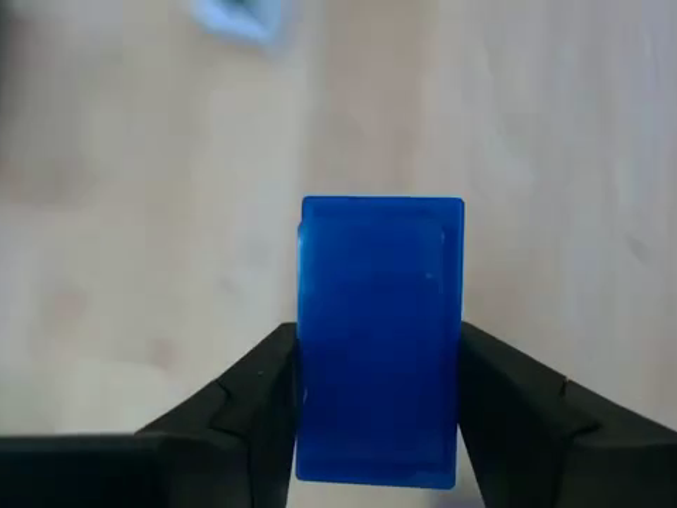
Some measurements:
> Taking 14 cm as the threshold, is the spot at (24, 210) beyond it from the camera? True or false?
true
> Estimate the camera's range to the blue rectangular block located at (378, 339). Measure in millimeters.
Roughly 93 mm.
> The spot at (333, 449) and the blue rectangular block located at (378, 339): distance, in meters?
0.024 m
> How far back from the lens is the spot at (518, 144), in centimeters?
Looks like 17.9 cm.
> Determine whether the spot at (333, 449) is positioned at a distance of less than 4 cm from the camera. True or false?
false
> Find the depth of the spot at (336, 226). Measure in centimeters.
I'd estimate 9.7 cm.
